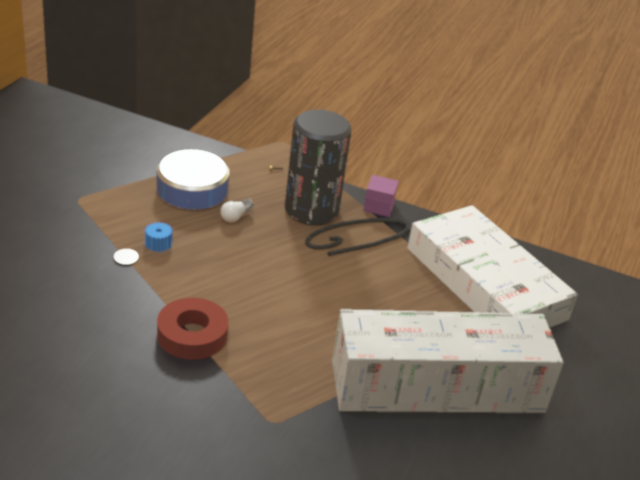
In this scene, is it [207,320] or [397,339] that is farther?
[207,320]

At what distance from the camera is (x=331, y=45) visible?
11.211 feet

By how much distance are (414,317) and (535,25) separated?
3.090 meters

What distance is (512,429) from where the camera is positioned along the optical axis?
903 millimetres

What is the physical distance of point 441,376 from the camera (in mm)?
881

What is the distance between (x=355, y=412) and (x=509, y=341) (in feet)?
0.519

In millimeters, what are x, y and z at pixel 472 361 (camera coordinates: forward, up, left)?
(873, -110, -138)

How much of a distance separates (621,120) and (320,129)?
2.376 m

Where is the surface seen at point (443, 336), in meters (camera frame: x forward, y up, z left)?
(0.894, -0.090, -0.115)

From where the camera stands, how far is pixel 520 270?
1.041m

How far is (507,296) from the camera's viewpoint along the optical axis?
3.288 ft

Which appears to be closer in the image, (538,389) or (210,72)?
(538,389)

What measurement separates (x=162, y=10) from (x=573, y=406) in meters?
1.814

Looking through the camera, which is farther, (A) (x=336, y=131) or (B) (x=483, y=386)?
(A) (x=336, y=131)

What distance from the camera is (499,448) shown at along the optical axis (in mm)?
882

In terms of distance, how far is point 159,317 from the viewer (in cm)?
94.5

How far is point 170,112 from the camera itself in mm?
2687

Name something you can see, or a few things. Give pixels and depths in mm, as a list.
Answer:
- can (317, 166): 1076 mm
- gear (158, 237): 1047 mm
